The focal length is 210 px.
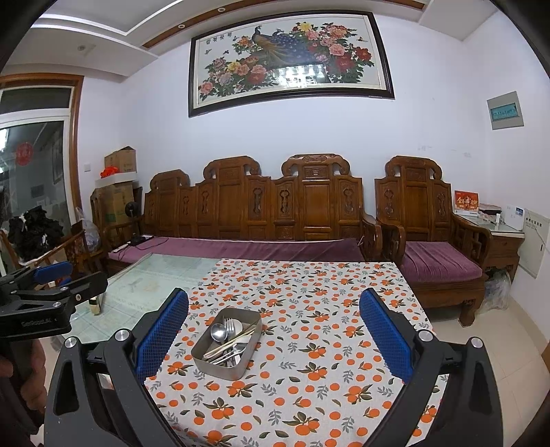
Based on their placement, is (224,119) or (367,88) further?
(224,119)

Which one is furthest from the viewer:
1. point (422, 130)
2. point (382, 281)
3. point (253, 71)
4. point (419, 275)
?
point (253, 71)

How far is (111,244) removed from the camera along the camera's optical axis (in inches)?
62.76

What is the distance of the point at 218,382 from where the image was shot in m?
0.375

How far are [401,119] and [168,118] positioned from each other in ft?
7.091

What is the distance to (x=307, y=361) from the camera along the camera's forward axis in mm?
432

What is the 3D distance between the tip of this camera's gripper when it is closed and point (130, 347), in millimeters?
90

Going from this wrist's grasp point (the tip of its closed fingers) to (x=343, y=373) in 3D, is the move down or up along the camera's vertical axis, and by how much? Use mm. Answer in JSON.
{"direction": "down", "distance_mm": 280}

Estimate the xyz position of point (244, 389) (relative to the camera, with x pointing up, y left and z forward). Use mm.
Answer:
(-337, 63, 359)

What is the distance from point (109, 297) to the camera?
684mm

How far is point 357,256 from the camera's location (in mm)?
1227

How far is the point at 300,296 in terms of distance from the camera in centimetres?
70.3

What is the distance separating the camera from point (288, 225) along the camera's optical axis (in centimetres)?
161.6

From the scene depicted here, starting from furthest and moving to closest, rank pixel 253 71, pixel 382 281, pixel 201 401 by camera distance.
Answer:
pixel 253 71, pixel 382 281, pixel 201 401

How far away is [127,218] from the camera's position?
5.951ft

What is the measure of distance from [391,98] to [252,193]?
1.417 metres

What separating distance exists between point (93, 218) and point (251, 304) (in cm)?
217.3

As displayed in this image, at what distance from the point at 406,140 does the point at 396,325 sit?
176.4 cm

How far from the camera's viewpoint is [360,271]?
83.6 centimetres

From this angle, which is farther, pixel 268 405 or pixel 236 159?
pixel 236 159

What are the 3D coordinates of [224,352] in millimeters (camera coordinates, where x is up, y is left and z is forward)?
(-293, 120, 447)

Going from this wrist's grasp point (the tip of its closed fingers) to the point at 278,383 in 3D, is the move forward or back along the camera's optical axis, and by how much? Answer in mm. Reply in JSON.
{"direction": "forward", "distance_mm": 244}

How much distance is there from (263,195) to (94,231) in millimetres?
1698

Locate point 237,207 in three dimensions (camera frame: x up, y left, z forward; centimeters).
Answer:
(19.9, 29.9, 172.0)

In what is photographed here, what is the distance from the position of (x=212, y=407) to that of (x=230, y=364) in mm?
123

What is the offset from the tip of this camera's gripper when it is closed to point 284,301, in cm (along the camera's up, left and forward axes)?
(-19.6, -3.6, 55.2)
